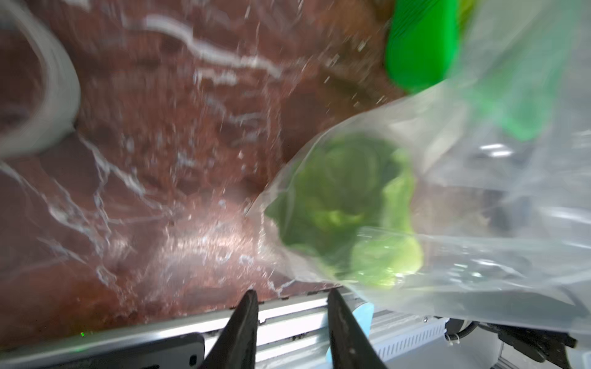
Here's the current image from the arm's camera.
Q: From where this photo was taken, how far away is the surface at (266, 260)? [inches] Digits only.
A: 9.0
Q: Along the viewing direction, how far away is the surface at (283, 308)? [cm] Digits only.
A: 24.8
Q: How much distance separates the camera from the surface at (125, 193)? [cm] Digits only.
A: 16.6
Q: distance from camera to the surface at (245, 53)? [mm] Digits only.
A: 193
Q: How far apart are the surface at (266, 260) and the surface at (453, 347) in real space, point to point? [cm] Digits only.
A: 51.8
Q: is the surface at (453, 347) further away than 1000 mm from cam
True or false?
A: False
